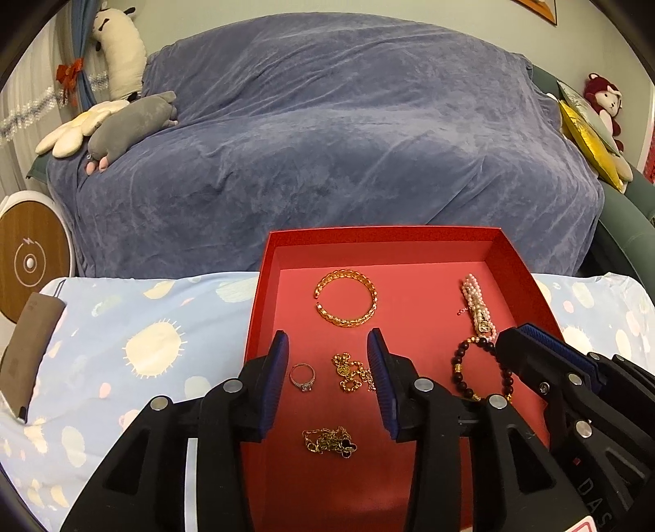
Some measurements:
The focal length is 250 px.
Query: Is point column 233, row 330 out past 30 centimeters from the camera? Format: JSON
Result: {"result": false}
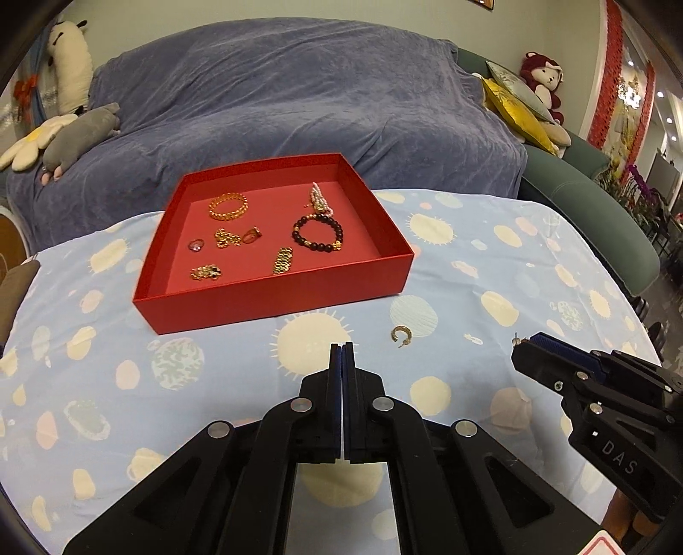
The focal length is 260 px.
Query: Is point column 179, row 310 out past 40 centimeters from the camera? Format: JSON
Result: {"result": false}
